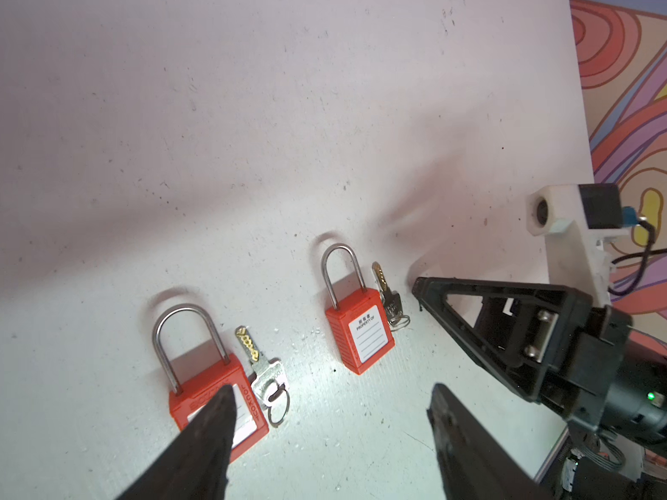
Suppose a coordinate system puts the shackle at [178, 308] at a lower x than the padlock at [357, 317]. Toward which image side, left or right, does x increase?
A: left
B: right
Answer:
B
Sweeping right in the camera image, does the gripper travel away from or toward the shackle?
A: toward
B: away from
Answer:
B
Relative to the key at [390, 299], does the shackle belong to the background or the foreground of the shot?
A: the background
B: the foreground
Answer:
B
